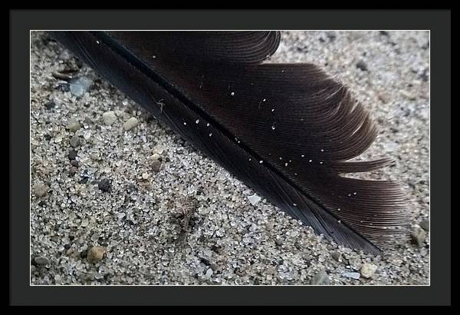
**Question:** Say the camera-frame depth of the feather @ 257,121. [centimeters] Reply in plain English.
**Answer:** I'd estimate 14.4 cm.

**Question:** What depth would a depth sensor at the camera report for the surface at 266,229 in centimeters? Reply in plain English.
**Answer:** 14.6 cm or so.

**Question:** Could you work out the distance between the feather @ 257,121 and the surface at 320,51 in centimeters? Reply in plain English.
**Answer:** Straight line: 3.1 cm.

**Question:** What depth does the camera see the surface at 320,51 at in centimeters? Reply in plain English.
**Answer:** The depth is 16.3 cm.

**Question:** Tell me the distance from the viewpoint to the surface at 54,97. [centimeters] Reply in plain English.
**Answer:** Looks like 15.1 cm.

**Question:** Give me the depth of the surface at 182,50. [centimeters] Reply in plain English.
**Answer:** Maybe 14.5 cm.

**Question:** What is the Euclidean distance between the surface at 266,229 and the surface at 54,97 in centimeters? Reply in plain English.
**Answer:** The distance is about 5.5 cm.

